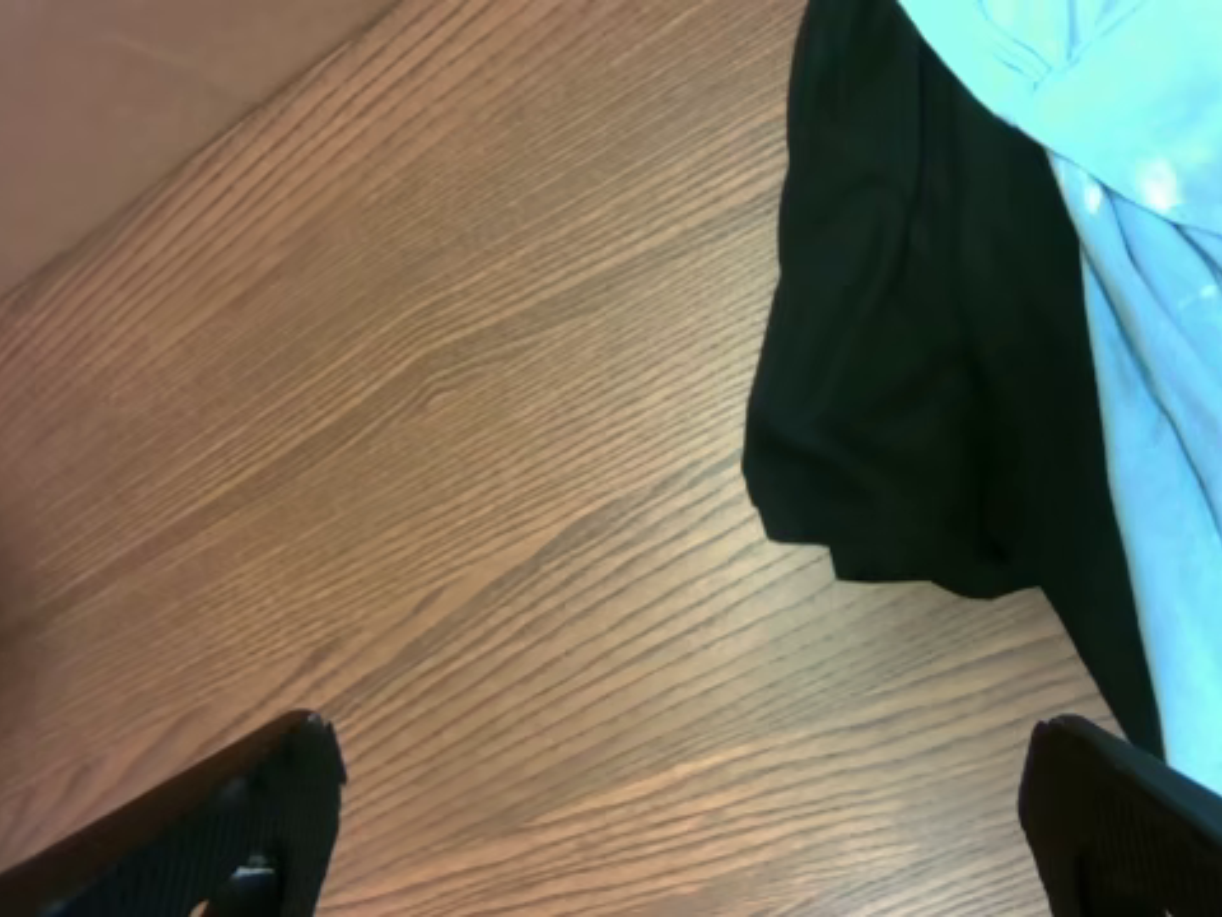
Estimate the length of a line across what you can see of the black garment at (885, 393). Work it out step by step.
True size: about 12.9 cm
Edges: (748, 417), (1089, 359)
Apparent size = sqrt((1089 - 748)^2 + (417 - 359)^2) = 346 px
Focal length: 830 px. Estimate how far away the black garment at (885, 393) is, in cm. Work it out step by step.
Distance = focal length * true size / apparent size = 830 * 12.9 / 346 = 30.9 cm
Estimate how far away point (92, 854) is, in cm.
6.1
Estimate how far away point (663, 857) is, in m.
0.376
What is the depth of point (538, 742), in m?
0.389
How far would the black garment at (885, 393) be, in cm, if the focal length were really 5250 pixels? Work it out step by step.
Distance = focal length * true size / apparent size = 5250 * 12.9 / 346 = 195.7 cm
